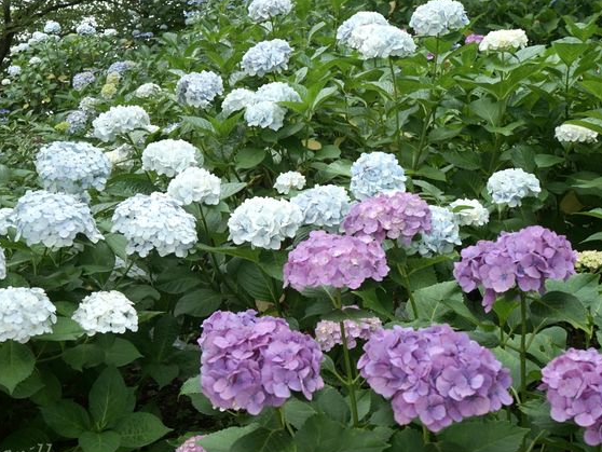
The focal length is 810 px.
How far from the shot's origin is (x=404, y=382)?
1.30 meters

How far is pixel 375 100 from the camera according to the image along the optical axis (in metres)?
3.47

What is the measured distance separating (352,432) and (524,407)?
13.3 inches

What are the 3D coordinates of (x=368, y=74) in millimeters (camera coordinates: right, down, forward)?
(276, -619, 3306)

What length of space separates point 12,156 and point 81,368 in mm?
3320

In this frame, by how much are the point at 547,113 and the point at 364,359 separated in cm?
212

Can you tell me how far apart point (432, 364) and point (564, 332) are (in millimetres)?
925

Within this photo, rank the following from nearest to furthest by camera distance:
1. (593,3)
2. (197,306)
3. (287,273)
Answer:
(287,273) → (197,306) → (593,3)

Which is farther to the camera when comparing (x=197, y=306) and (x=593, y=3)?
(x=593, y=3)

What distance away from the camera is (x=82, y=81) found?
6307 mm

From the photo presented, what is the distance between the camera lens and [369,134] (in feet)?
10.8

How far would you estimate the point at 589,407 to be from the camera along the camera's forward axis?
1.27m

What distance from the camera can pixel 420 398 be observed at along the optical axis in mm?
1275

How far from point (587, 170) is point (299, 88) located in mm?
1166

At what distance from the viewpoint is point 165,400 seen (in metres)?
2.98

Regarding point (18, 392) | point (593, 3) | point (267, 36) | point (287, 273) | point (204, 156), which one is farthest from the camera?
point (593, 3)

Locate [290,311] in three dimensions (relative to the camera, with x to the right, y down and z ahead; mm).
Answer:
(-31, 262, 2482)

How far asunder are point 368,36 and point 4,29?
9.53 meters

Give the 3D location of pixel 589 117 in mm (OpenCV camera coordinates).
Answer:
(1041, -393, 2903)

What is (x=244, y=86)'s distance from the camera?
367cm

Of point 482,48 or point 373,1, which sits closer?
point 482,48

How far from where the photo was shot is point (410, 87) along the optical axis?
3020mm

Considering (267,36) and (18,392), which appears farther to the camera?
(267,36)
